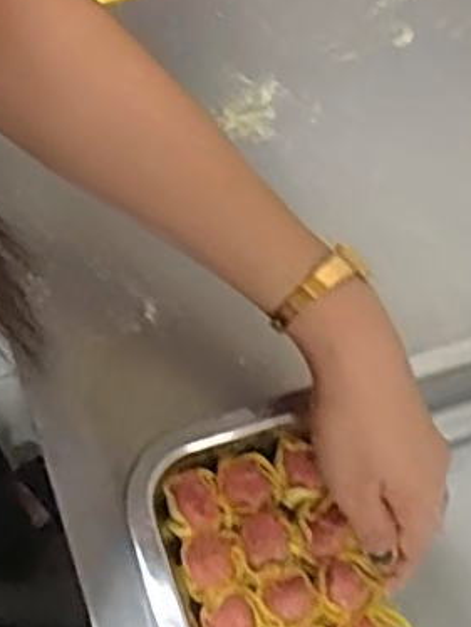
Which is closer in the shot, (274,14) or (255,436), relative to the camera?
(255,436)

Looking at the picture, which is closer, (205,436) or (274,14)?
(205,436)

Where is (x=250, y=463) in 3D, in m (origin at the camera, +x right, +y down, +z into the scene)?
(0.007, 0.078, 0.495)

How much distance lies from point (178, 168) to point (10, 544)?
0.935 m

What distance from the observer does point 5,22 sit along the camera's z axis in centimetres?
37.2

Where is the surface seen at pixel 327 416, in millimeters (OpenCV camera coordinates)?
(40, 45, 419)

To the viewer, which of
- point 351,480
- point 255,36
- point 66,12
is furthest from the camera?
point 255,36

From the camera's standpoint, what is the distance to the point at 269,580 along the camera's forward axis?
476mm

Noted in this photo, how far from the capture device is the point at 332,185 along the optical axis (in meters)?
0.589

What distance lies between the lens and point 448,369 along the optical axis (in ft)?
1.682

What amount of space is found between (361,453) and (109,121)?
179mm

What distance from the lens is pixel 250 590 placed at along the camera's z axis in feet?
1.560

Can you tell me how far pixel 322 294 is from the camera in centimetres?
41.0

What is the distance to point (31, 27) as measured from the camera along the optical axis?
1.224 ft

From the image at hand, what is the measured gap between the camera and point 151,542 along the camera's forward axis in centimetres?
46.9

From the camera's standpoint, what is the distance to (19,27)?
373mm

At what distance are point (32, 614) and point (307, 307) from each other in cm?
91.6

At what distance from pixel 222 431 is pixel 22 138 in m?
0.180

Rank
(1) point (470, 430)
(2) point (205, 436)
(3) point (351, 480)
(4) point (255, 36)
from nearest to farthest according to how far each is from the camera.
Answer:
(3) point (351, 480) < (2) point (205, 436) < (1) point (470, 430) < (4) point (255, 36)

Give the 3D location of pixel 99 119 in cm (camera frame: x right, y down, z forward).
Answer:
(-5.7, -8.1, 39.3)

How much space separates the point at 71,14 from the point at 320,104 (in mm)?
247

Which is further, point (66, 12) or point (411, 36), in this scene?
point (411, 36)

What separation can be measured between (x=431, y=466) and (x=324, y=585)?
0.091 m
